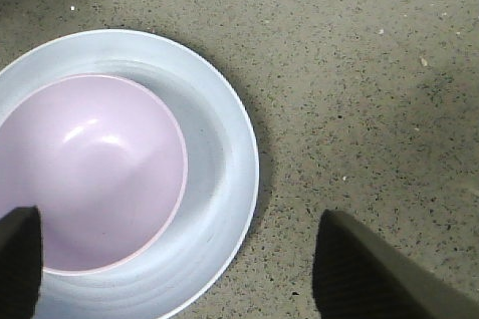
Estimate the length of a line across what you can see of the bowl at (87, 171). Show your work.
True size ≈ 13.3 cm
Opposite edges: (17, 106), (158, 236)
Size in pixels = sqrt((158 - 17)^2 + (236 - 106)^2) = 192 px
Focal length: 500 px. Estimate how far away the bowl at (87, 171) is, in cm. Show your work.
Depth = focal length * true size / size in pixels = 500 * 13.3 / 192 = 34.6 cm
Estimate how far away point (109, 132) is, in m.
0.376
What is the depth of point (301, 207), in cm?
36.3
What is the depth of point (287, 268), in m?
0.346
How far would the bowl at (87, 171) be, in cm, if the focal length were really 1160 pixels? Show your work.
Depth = focal length * true size / size in pixels = 1160 * 13.3 / 192 = 80.4 cm
